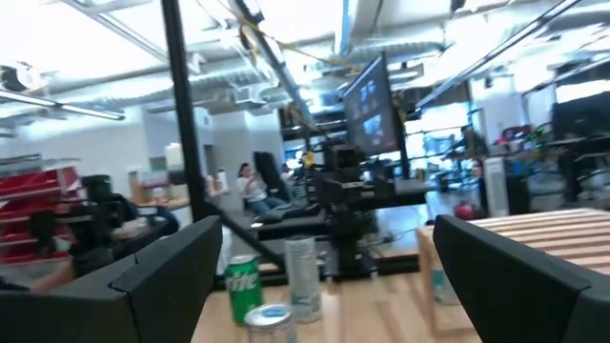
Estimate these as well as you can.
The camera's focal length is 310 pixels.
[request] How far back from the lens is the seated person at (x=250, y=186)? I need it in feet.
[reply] around 12.2 feet
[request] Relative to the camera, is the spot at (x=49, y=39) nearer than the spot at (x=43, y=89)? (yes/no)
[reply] yes
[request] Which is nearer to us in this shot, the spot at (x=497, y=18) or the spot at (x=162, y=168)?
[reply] the spot at (x=162, y=168)
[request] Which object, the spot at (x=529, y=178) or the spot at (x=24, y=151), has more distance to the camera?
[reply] the spot at (x=24, y=151)
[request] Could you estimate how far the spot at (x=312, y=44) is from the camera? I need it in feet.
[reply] around 14.7 feet
